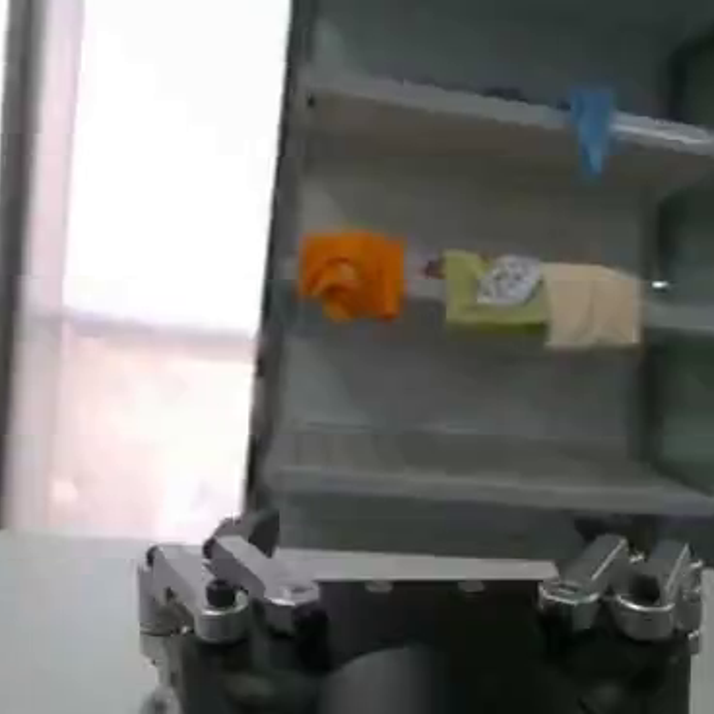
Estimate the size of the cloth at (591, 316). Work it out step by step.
Physical size: about 15.6 cm
Edges: (591, 264), (591, 348)
Size in the image = 348 - 264 = 84 px
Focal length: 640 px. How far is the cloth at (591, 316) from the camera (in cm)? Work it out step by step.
Distance from the camera = focal length * physical size / size in the image = 640 * 15.6 / 84 = 118.9 cm
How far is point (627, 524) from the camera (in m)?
1.551
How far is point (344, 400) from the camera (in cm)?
150.3
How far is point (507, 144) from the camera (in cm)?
131.9
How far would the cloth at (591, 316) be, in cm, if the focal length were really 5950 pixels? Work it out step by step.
Distance from the camera = focal length * physical size / size in the image = 5950 * 15.6 / 84 = 1105.0 cm
